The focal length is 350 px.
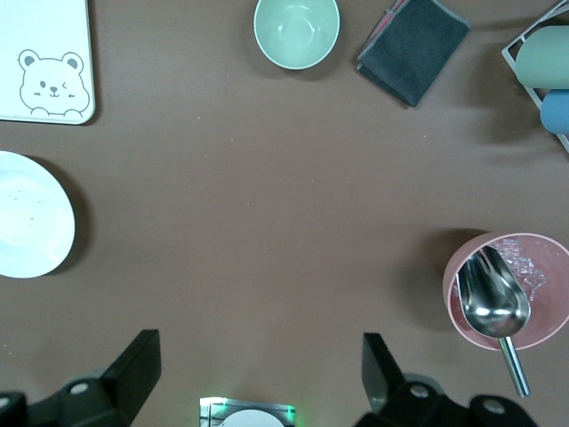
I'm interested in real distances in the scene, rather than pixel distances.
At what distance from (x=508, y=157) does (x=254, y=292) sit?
496 mm

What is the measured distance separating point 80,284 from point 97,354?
0.503ft

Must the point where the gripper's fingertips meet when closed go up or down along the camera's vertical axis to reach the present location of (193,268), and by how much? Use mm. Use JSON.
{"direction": "down", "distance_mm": 38}

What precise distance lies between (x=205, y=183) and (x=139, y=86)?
18.9 cm

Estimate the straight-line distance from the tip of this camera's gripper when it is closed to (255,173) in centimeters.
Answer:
44.5

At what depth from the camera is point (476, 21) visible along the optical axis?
52.0 centimetres

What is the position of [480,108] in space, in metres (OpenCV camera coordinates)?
(0.312, -0.172, 0.549)

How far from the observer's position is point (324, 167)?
1.907ft

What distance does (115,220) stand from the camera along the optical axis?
0.616m

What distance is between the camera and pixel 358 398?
2.261 ft

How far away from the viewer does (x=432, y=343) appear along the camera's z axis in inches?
25.76

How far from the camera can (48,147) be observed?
587 millimetres

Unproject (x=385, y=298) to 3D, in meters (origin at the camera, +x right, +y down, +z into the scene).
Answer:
(0.182, 0.154, 0.635)

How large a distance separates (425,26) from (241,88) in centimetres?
29.5

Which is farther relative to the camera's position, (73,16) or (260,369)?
(260,369)

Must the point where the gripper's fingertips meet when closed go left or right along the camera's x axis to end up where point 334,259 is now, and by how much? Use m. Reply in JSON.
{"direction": "right", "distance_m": 0.097}

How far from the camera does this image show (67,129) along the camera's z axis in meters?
0.579

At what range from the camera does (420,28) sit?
1.677 ft

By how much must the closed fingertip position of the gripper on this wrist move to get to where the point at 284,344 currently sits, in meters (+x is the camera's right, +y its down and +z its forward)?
(0.007, 0.191, 0.501)

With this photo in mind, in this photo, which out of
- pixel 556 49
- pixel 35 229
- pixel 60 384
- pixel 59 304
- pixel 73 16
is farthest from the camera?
pixel 60 384

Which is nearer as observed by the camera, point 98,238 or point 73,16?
point 73,16

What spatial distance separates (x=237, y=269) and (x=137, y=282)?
0.634 feet

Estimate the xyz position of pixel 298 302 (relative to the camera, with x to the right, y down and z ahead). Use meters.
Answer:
(0.021, 0.162, 0.642)

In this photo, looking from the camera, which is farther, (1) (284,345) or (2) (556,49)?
(1) (284,345)

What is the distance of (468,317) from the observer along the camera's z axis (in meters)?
0.548

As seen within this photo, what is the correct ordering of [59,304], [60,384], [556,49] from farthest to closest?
[60,384], [59,304], [556,49]

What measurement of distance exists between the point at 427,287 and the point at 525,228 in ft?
0.646
